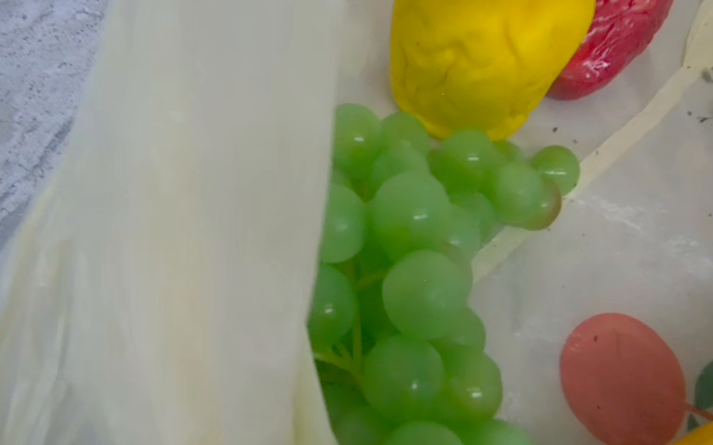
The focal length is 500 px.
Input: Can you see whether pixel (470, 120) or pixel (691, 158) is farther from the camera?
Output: pixel (691, 158)
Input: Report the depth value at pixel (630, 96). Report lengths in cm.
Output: ~21.9 centimetres
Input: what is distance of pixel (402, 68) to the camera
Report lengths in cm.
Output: ~17.9 centimetres
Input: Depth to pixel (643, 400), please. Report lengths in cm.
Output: ~16.4 centimetres
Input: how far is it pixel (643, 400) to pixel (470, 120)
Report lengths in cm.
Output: ~10.8 centimetres
